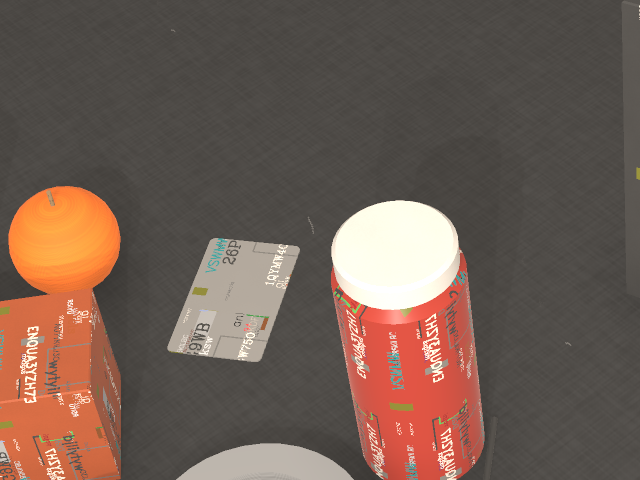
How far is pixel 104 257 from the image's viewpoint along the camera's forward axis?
3.342 ft

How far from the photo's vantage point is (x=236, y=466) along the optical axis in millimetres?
915

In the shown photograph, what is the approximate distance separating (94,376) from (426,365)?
0.175 metres

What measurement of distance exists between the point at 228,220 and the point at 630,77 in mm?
286

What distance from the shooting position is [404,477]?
35.78 inches

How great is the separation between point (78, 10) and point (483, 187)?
32.7cm

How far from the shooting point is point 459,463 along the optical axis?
0.908 meters

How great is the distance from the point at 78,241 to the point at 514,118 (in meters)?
0.274

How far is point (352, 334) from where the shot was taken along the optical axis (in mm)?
846

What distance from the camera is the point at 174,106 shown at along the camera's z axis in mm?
1147

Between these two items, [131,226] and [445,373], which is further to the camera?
[131,226]

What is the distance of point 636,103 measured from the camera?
88.8 centimetres

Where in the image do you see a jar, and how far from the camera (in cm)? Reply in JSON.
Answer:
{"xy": [408, 341], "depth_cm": 83.3}

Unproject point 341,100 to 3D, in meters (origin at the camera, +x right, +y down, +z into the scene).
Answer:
(0.013, -0.085, 1.130)

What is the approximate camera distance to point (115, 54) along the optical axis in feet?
3.903

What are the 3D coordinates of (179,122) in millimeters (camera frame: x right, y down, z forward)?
(-86, -72, 1136)

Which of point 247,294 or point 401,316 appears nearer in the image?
point 401,316

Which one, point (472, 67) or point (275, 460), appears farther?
point (472, 67)
